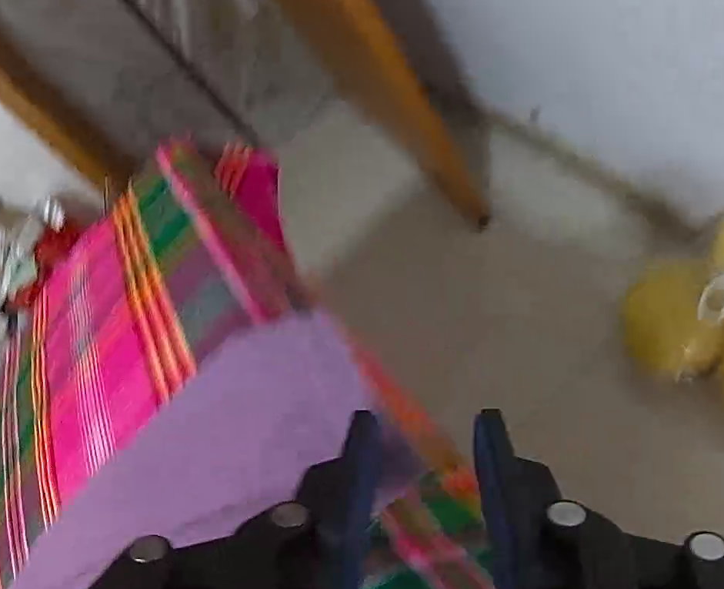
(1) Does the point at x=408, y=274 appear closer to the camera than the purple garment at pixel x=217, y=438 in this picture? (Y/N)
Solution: N
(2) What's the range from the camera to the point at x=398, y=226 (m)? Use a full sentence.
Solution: The distance between the camera and the point at x=398, y=226 comes out to 1.168 m.
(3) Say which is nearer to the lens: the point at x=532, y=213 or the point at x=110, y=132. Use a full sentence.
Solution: Of the point at x=532, y=213 and the point at x=110, y=132, the camera is closer to the point at x=532, y=213.
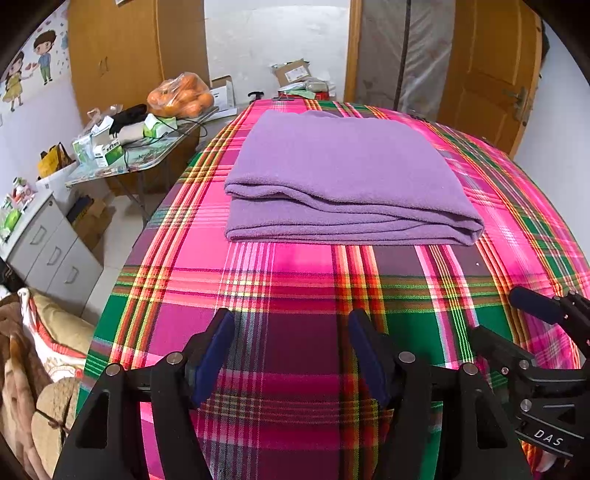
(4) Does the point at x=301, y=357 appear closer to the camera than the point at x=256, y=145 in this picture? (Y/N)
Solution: Y
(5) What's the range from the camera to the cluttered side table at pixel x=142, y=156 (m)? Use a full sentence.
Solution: The distance between the camera and the cluttered side table at pixel x=142, y=156 comes out to 0.534 m.
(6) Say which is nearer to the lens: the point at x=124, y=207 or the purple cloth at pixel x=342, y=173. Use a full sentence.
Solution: Of the point at x=124, y=207 and the purple cloth at pixel x=342, y=173, the camera is closer to the purple cloth at pixel x=342, y=173.
